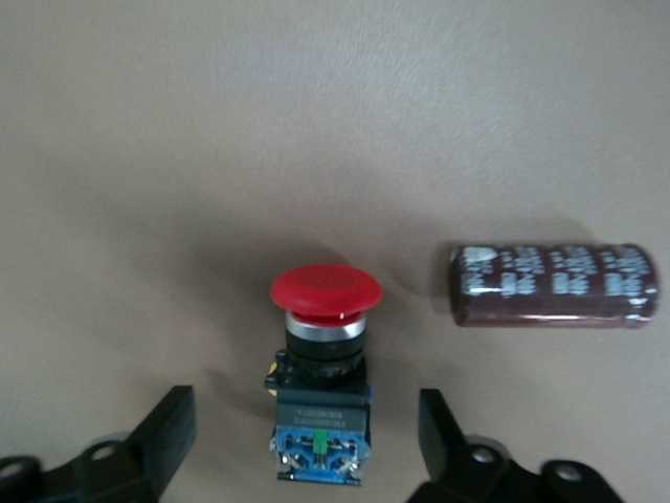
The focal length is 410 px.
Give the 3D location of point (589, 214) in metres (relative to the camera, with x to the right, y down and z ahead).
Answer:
(0.094, -0.015, 0.150)

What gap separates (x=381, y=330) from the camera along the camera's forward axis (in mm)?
166

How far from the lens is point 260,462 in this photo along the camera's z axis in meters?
0.183

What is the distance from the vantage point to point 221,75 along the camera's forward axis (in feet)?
0.486

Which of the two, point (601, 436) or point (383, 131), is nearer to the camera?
point (383, 131)

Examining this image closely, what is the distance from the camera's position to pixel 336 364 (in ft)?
0.461

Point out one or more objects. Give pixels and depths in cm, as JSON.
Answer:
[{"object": "red button", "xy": [324, 367], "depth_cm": 14.0}]

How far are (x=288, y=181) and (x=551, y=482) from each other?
123 mm

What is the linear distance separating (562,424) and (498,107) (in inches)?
5.21

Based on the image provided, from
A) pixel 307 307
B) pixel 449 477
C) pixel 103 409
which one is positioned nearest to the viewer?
pixel 449 477

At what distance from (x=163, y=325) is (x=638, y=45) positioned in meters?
0.206

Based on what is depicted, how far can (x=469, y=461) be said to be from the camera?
104 mm

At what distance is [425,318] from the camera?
0.163 metres

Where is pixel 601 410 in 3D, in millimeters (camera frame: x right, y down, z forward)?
(110, 65, 167)

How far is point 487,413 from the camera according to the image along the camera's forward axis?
170 millimetres

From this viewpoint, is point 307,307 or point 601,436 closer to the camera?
point 307,307

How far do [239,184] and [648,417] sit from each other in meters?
0.192

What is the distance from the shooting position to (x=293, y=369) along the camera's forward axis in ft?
0.496
